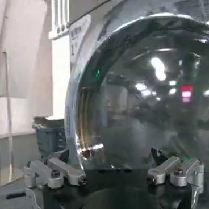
Roughly how far is point (x=109, y=84) from point (x=89, y=95) in the actual scene?
~2.6 in
Roughly how far is point (x=145, y=58) from point (x=27, y=24) in the actual scene?
~54.8 in
Roughly how far is point (x=103, y=109) from point (x=5, y=172) in the actual scene?
~59.2 in
Say whether point (x=5, y=172) is located less than 50 in from the camera that shot this. Reply YES or NO.
NO
